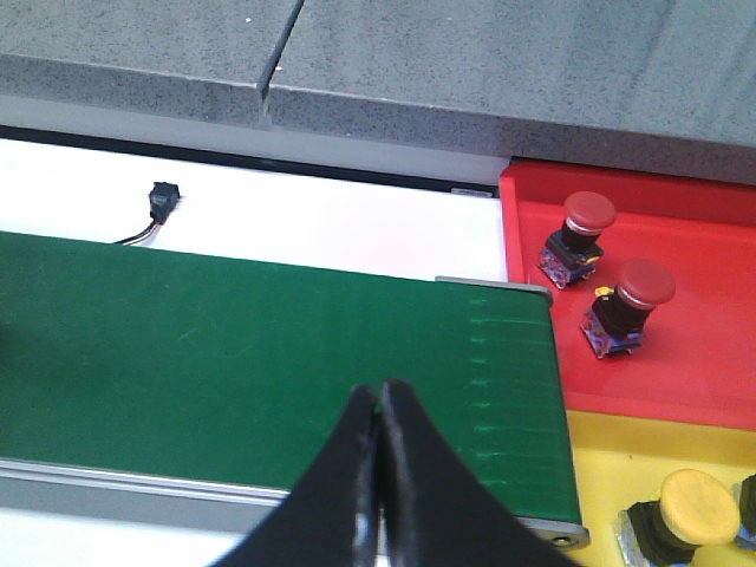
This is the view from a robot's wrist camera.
Relative to my fingers, the yellow tray at pixel (626, 455) is on my right.
To line the gripper up with the yellow-capped button at pixel (699, 508), it should move 15.9 centimeters right and 14.2 centimeters down.
The left-right offset of the red tray at pixel (691, 372) with respect to the end effector is 23.1 centimeters right.
The left/right displacement of the red button at pixel (592, 212) relative to the tool tip is 16.0 centimeters right.
The distance from the camera to the small black connector at pixel (163, 195) is 50.9 centimeters.
Along the tool axis, the yellow tray at pixel (626, 455) sits beyond the tool tip by 21.7 centimeters.
Depth-wise, along the approach, the red button at pixel (592, 212) lies in front of the fingers by 31.9 centimeters.
